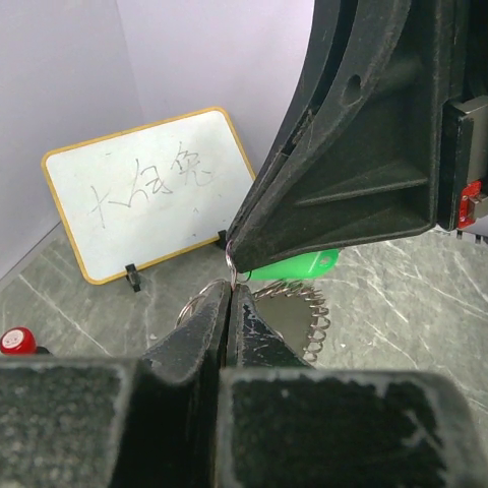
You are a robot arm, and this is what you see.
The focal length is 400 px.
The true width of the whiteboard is 20.9 centimetres.
